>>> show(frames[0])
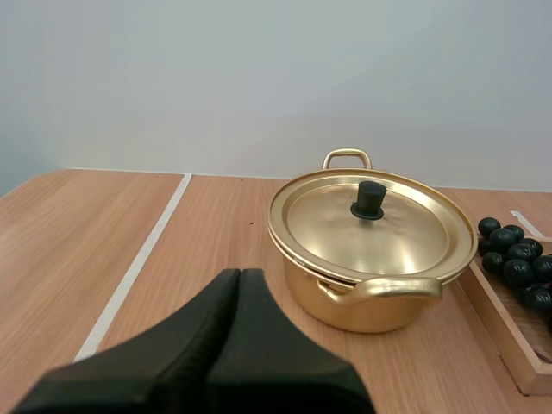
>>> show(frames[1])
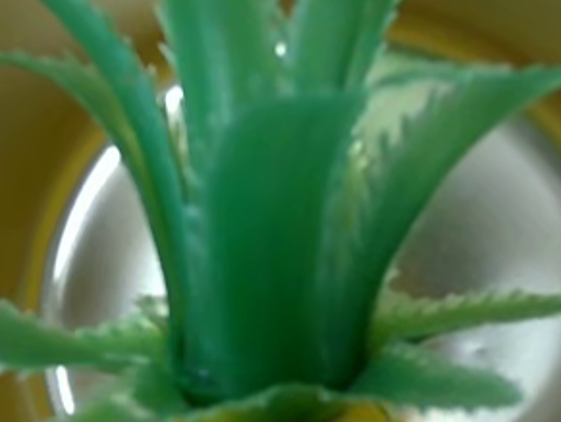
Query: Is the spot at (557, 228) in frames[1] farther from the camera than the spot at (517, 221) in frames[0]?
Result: No.
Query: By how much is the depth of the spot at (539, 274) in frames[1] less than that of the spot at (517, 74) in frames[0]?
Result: 27 cm.
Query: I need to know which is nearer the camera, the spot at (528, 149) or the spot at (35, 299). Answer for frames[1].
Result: The spot at (528, 149).
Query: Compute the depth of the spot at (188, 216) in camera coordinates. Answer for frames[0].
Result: 41 cm.
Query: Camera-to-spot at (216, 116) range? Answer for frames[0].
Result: 45 cm.
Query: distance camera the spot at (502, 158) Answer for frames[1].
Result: 15 cm.
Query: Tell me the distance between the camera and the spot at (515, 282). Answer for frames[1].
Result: 15 cm.
